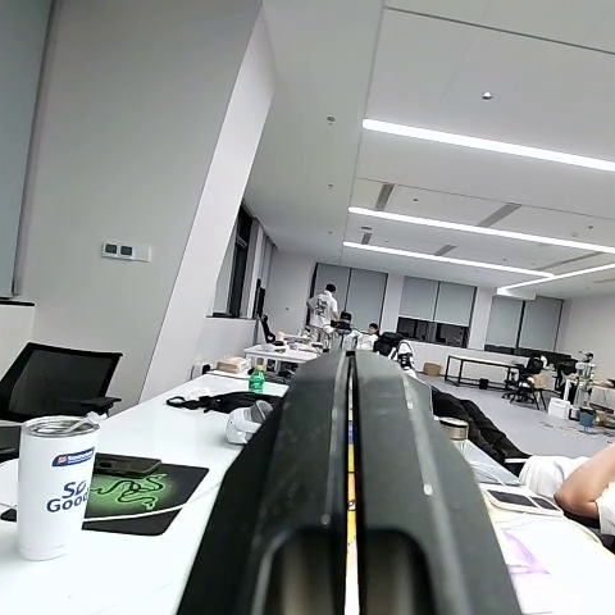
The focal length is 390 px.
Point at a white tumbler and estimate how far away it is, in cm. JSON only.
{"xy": [57, 460], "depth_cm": 48.7}
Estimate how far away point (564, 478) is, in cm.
127.5
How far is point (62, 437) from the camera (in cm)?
48.9
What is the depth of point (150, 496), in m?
0.699
